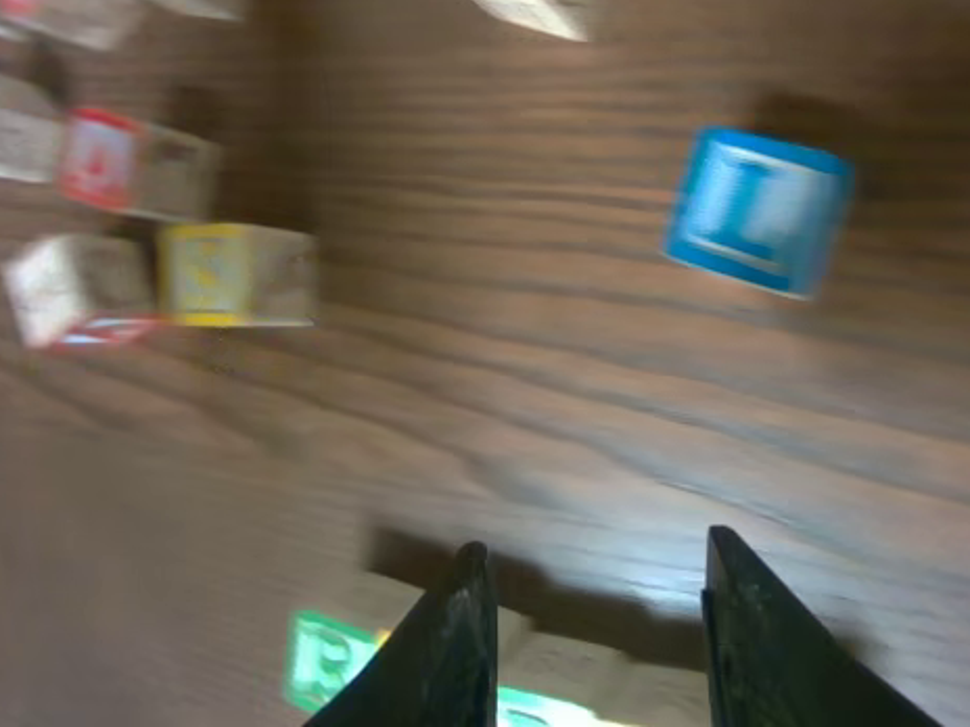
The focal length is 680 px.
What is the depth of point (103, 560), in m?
0.26
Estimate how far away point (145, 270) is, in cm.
24.5
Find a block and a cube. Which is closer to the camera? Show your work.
Block: pixel (766, 193), depth ≈ 14.2 cm
Cube: pixel (78, 287), depth ≈ 22.0 cm
Comparison: 14.2 < 22.0
Closer: block
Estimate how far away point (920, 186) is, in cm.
15.9
